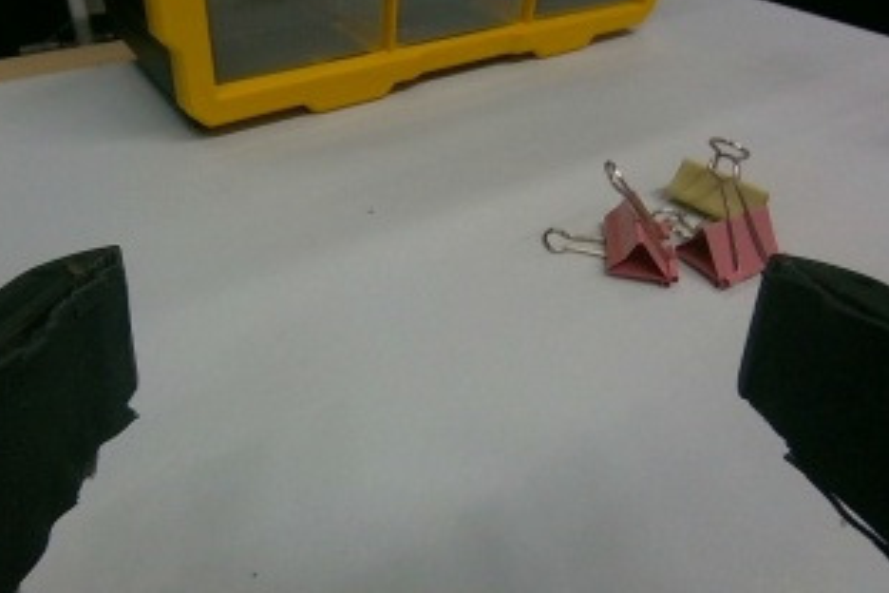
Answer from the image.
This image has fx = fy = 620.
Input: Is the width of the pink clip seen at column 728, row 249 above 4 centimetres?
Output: No.
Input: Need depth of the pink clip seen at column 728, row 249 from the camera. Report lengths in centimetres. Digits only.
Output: 26.3
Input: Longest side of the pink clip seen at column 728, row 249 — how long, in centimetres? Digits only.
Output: 4.0
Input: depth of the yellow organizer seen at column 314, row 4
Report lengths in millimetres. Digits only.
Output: 340
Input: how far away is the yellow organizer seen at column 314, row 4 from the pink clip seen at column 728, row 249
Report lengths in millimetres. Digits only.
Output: 241
